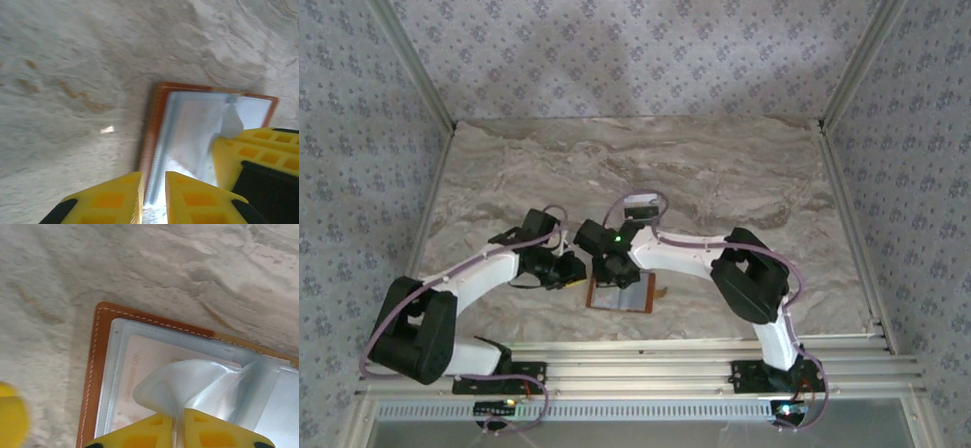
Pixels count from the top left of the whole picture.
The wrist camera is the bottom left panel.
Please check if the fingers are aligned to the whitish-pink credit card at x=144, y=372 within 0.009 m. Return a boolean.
False
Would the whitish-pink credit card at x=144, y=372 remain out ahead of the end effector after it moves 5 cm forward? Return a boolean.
False
